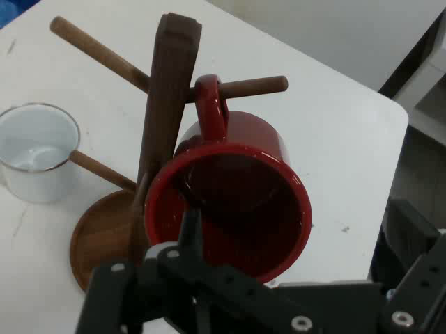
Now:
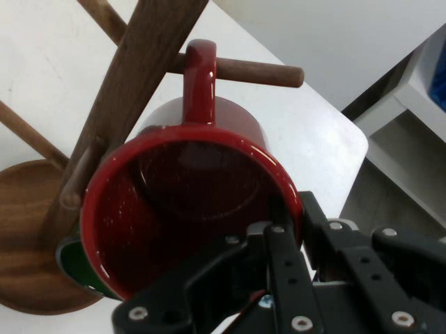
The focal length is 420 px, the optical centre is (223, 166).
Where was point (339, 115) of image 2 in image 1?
[376, 95]
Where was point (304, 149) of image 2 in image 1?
[346, 133]
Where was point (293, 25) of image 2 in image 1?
[317, 16]
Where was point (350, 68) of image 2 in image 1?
[380, 45]
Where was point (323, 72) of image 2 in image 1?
[354, 54]
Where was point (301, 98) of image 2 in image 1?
[335, 86]
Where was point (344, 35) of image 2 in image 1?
[368, 16]
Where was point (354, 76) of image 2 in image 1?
[386, 52]
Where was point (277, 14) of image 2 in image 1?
[300, 10]
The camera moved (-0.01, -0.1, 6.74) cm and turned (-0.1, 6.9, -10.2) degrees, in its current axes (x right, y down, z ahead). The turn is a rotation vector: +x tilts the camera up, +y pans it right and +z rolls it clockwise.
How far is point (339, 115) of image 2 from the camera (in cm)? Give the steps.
Match in image 1: (376, 95)
Lens distortion: small
With the camera's turn undone = (376, 95) rotated by (0.1, -6.9, 10.2) degrees = (331, 120)
Disparity in x = 331 - 339 = -8 px, too small to triangulate
Depth ≈ 70.2 cm
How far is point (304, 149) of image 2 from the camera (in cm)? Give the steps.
Match in image 1: (346, 133)
Lens distortion: small
With the camera's turn undone = (346, 133) rotated by (0.1, -6.9, 10.2) degrees = (297, 150)
Disparity in x = 297 - 304 = -7 px, too small to triangulate
Depth ≈ 62.3 cm
